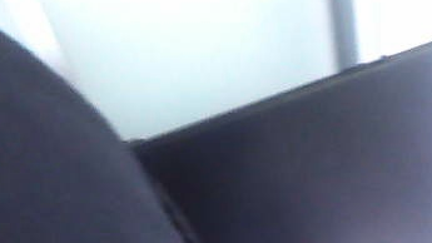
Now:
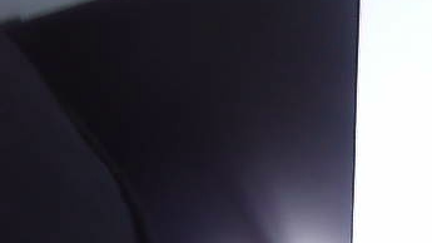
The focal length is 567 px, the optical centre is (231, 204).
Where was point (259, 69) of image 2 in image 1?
[355, 173]
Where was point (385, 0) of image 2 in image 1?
out of view
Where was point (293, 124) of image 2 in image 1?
[389, 224]
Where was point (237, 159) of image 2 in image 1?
out of view
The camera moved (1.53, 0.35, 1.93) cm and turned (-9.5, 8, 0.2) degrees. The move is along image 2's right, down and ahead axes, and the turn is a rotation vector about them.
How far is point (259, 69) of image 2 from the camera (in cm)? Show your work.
Match in image 1: (355, 173)
Lens distortion: small
Without the rotation = (355, 173) rotated by (9.5, -8, -0.2) degrees = (275, 78)
Shift in x = 275 − 259 = 16 px
Pixels from centre = 275 − 231 = 44 px
Depth = (focal length × move right − pixels from centre × move ahead) ÷ shift = (567 × 1.53 − 44 × 1.93) ÷ 16 = (867.51 − 84.92) ÷ 16 = 782.59 ÷ 16 = 48.9 cm
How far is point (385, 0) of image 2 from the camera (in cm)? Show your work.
Match in image 1: out of view, so can't triangulate
Estimated depth ≈ 64.0 cm
